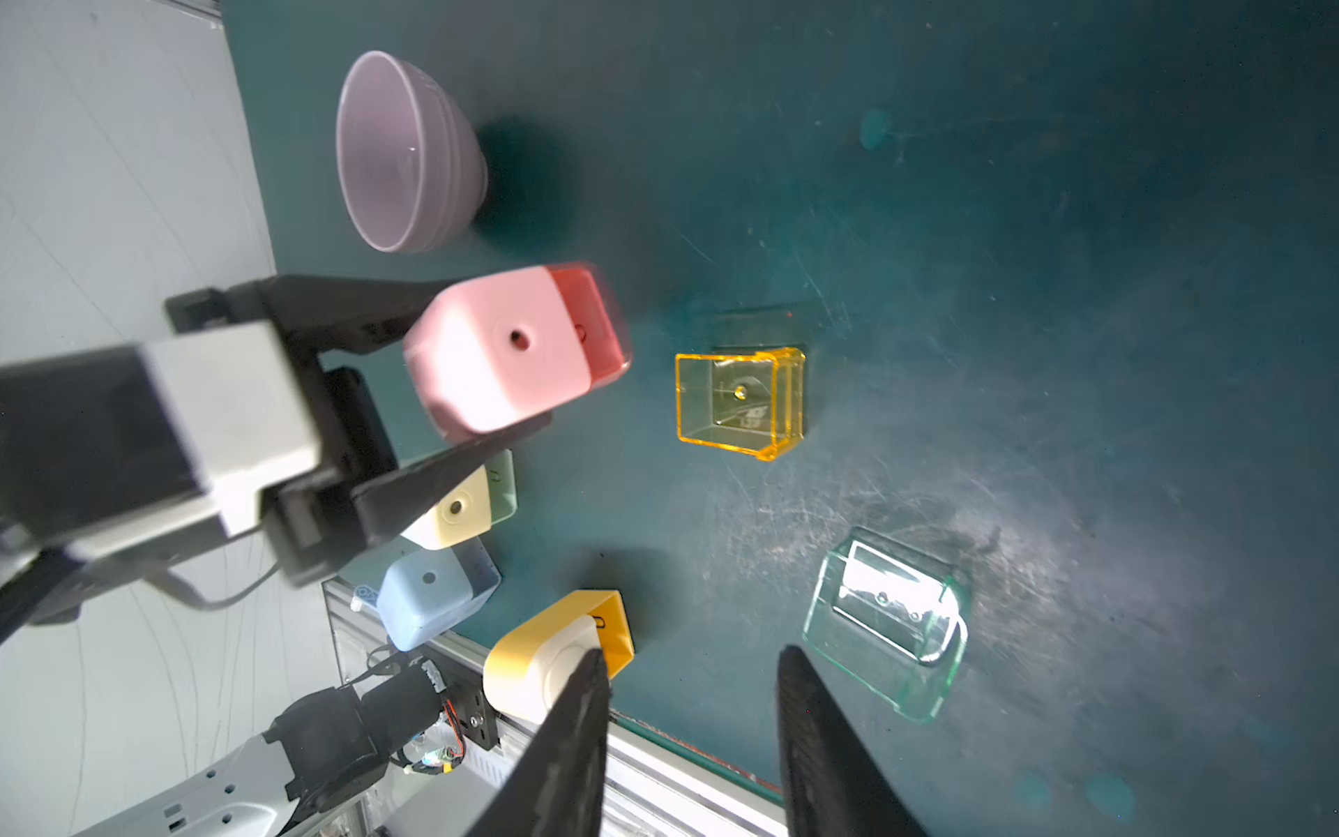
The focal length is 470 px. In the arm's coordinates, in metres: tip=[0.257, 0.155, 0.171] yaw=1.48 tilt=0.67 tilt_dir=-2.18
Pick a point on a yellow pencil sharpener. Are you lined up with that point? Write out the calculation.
Yellow pencil sharpener: at (741, 393)
Going straight down, the gripper lands at: (874, 480)
Error right in the image ~ -0.070 m
Error up in the image ~ 0.034 m
Image right, in the arm's axes = (cos(yaw), sin(yaw)) = (cos(1.48), sin(1.48)) = (0.091, 0.996)
Image up, in the arm's axes = (-sin(yaw), cos(yaw)) = (-0.996, 0.091)
Move = error right * image right + error up * image up = -0.070 * (0.091, 0.996) + 0.034 * (-0.996, 0.091) = (-0.040, -0.067) m
New position = tip + move = (0.257, 0.155) + (-0.040, -0.067) = (0.217, 0.088) m
Length of the move = sqrt((-0.040)**2 + (-0.067)**2) = 0.078 m
Lined up (within 0.02 m)? 0.078 >= 0.02, so no
